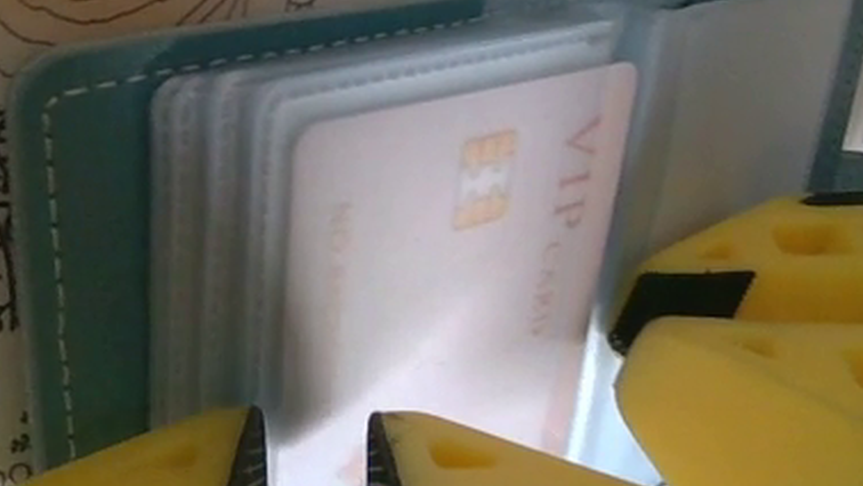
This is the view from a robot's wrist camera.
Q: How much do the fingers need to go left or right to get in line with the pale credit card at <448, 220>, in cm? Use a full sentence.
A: I need to move sideways to line up with the pale credit card at <448, 220>, and the move is 1.5 cm to the right.
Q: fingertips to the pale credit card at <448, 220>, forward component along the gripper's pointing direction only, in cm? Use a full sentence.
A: The approach-axis offset between the TCP and the pale credit card at <448, 220> is 1.8 cm.
